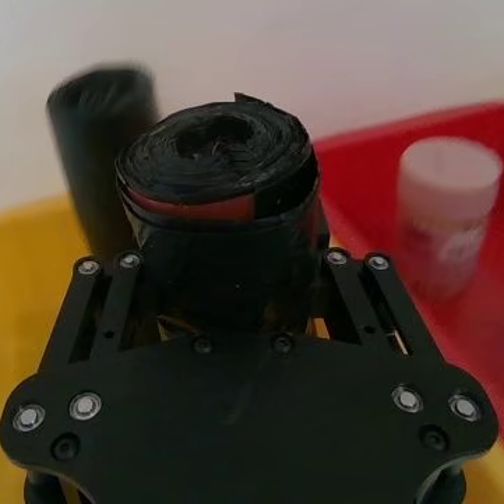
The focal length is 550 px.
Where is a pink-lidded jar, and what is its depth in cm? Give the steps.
Pixel: (450, 175)
Opposite edges: (399, 208), (486, 226)
Size in the image = sqrt((486 - 399)^2 + (226 - 208)^2) = 89 px
Real size ≈ 4.9 cm
Distance from the camera = focal length * real size / size in the image = 550 * 4.9 / 89 = 30.3 cm
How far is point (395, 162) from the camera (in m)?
0.380
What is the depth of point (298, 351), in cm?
11.3
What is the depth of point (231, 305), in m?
0.135
